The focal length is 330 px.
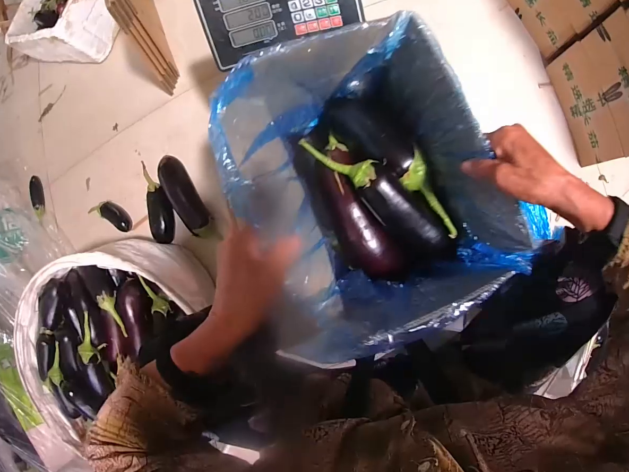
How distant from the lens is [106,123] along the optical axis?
2.656ft

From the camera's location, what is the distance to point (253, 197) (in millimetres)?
308

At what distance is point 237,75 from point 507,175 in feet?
0.948

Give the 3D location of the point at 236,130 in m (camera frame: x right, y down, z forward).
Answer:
(-0.078, -0.106, 0.309)

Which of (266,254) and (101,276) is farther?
(101,276)

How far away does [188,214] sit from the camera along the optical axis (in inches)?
28.64

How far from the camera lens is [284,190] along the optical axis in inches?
13.69

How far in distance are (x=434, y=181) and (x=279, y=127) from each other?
207mm

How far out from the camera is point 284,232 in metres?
0.333

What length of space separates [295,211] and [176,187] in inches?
19.36

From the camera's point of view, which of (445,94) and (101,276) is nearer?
(445,94)

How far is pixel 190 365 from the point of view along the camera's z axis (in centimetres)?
26.5

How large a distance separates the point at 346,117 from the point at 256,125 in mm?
153

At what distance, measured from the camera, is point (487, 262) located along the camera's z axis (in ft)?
1.062

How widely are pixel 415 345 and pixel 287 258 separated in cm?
30.6

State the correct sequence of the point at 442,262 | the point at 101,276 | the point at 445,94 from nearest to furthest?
the point at 445,94
the point at 442,262
the point at 101,276

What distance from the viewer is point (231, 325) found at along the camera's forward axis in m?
0.278

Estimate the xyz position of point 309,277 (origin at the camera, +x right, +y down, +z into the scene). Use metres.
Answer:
(-0.005, 0.044, 0.347)

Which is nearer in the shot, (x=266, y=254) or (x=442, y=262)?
(x=266, y=254)

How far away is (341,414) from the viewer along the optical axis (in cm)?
38.0

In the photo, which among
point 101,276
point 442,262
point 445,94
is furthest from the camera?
point 101,276

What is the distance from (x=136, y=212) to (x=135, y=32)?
47.9 cm

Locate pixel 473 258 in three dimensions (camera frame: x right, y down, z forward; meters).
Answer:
(0.183, 0.032, 0.345)
